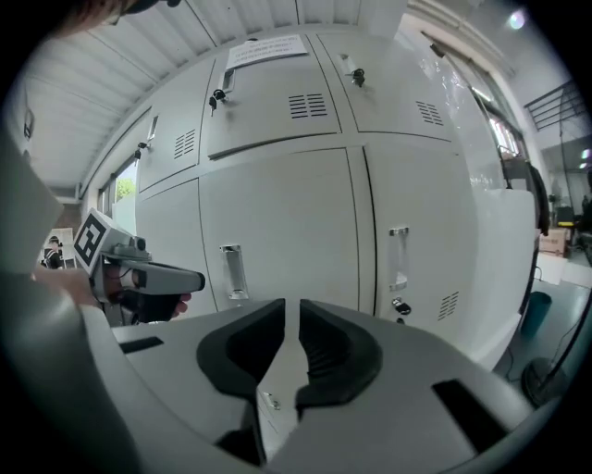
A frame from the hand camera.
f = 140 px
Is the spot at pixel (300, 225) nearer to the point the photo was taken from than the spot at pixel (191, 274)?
No.
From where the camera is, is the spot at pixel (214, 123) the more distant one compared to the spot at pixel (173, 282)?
Yes.
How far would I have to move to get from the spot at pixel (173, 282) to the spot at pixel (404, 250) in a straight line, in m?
0.341 m.
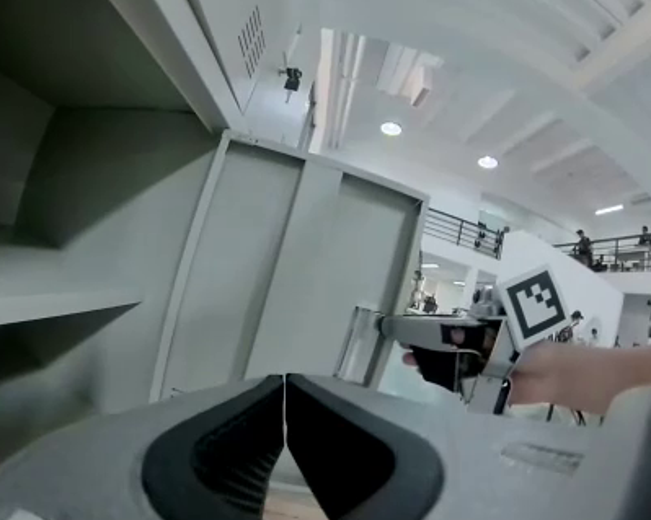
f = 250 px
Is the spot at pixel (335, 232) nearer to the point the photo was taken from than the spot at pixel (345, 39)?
Yes.
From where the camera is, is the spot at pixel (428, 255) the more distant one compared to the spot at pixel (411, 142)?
Yes.
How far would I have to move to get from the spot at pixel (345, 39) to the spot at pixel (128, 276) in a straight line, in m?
4.782 m.
